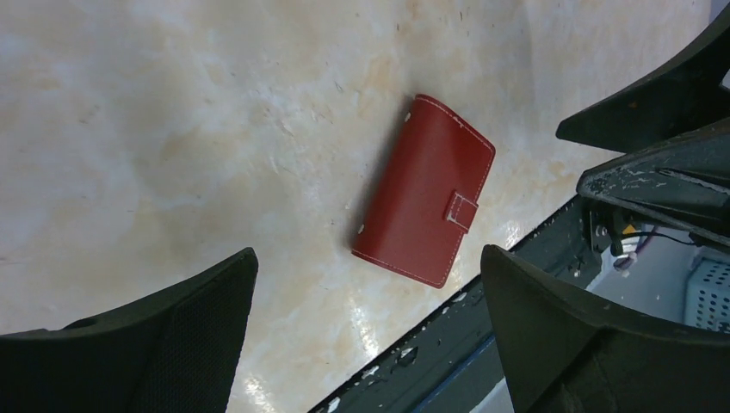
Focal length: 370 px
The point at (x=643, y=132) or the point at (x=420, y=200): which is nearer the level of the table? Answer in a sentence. The point at (x=420, y=200) is lower.
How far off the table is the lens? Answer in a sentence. The camera is at 185 mm.
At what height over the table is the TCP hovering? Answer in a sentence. The tips are 69 mm up.
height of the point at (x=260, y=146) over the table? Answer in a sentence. It's 0 mm up.
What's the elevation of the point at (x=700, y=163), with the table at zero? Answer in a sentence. Its height is 131 mm.
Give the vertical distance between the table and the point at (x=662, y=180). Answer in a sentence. It's 119 mm up.
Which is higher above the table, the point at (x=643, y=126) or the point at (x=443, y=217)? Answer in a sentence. It's the point at (x=643, y=126).
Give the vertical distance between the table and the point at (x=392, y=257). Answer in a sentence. It's 23 mm up.
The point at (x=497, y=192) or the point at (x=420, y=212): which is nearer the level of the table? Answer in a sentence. The point at (x=497, y=192) is lower.
